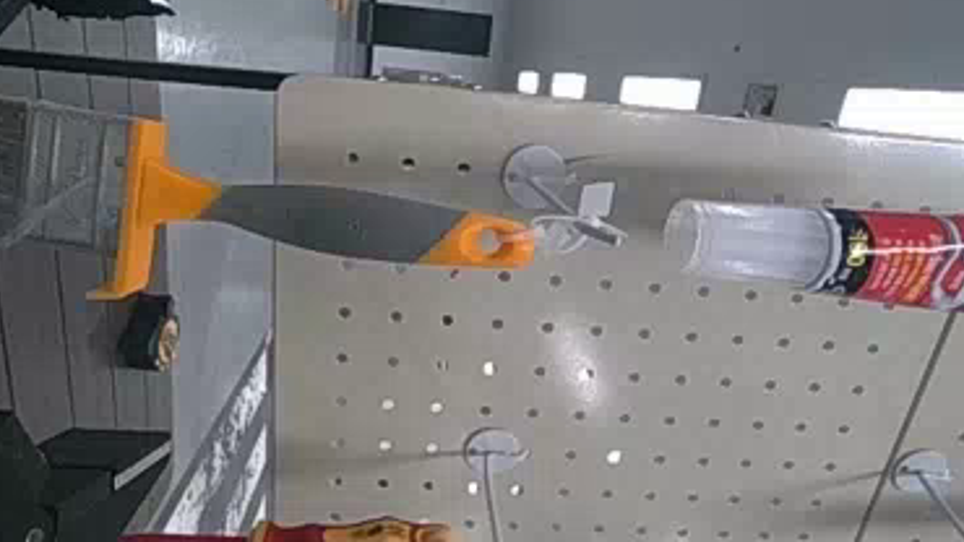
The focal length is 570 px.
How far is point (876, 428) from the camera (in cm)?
35.8
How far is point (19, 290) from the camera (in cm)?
51.6
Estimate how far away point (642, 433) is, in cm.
35.0
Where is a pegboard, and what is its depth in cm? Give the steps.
Location: (702, 399)
Edge pixels: (278, 296), (926, 361)
Apparent size = √((926 − 278)² + (361 − 296)²) = 651 px
Real size ≈ 39.1 cm
Distance from the camera = focal length × real size / apparent size = 570 × 39.1 / 651 = 34.2 cm
